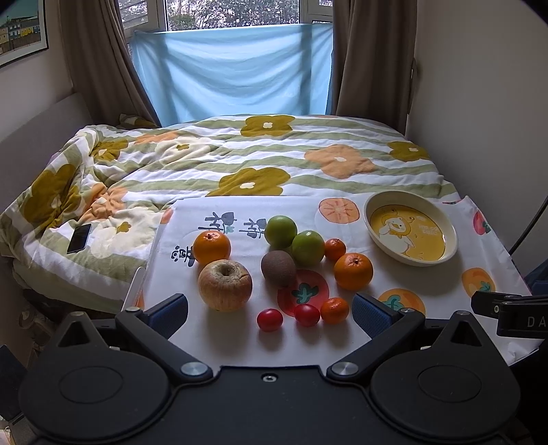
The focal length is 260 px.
Does the spot at pixel (415, 137) lie beyond 1000 mm of the camera?
1) Yes 2) No
Answer: 1
Can you tell how far the spot at pixel (261, 276) is from the camera?
1) 227 mm 2) 390 mm 3) 1153 mm 4) 671 mm
Answer: 2
Give me the range from the camera to the spot at pixel (139, 72).
1) 301 mm 2) 2675 mm 3) 1291 mm 4) 623 mm
Answer: 3
What's the range from the camera to the spot at pixel (415, 54)?
1) 1685 mm 2) 1048 mm
Answer: 2
the spot at pixel (81, 86) further from lens than the spot at pixel (202, 359)
1) No 2) Yes
Answer: 2
For this image, determine the depth of the spot at pixel (135, 116).
1) 723 mm 2) 1024 mm 3) 2055 mm 4) 1451 mm
Answer: 4
